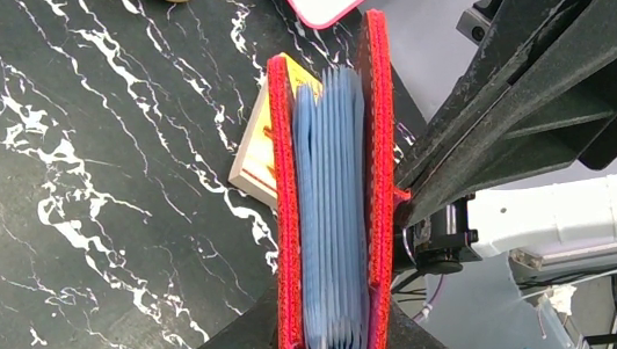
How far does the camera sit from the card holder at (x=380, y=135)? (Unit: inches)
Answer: Relative to the camera, the card holder at (x=380, y=135) sits at a depth of 3.6 inches.
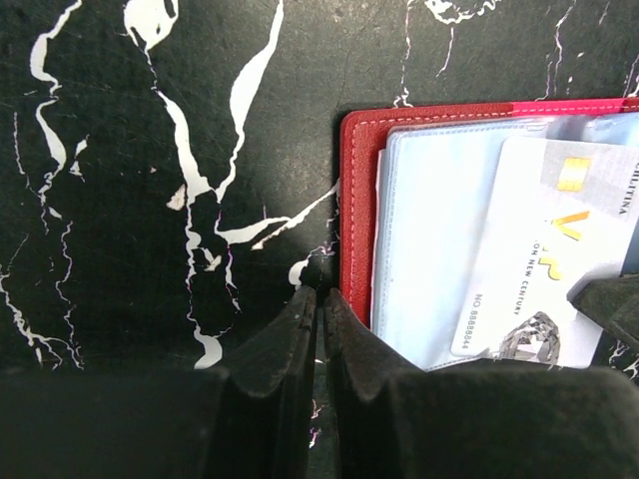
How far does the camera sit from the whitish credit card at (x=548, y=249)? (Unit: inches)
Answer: Relative to the camera, the whitish credit card at (x=548, y=249) sits at a depth of 5.9 inches.
